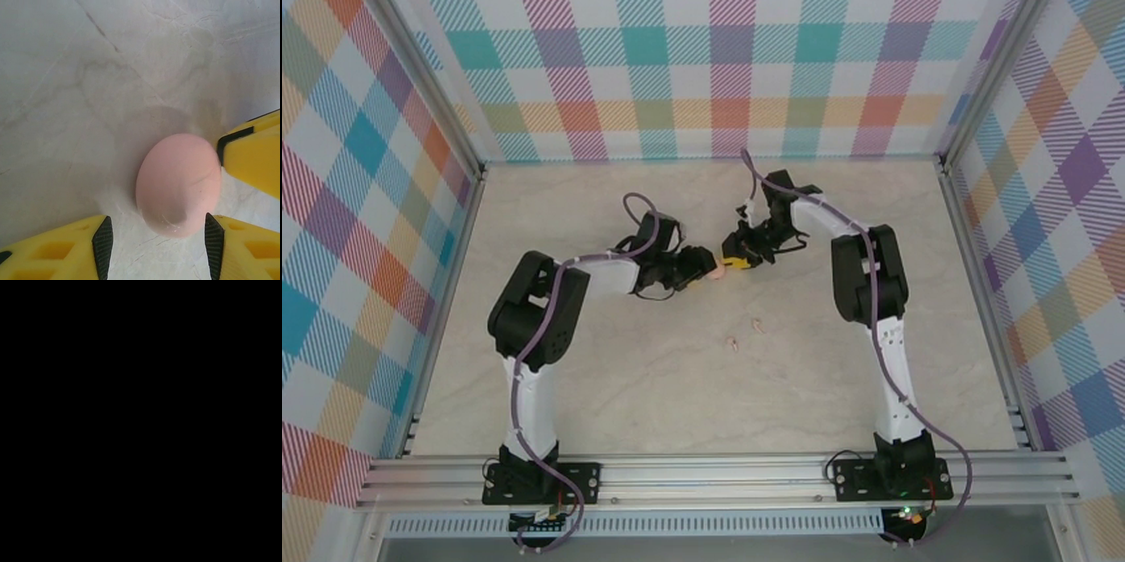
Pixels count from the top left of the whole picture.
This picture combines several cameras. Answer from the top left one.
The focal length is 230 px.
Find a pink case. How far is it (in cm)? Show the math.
Pixel: (178, 183)
Opposite edges: (178, 134), (178, 237)
Size in the image = 237 - 134 = 103 px
Physical size: about 4.6 cm
Depth = focal length * physical size / size in the image = 230 * 4.6 / 103 = 10.3 cm
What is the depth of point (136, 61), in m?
0.097
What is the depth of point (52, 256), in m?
0.065
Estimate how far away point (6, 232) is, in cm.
7.1
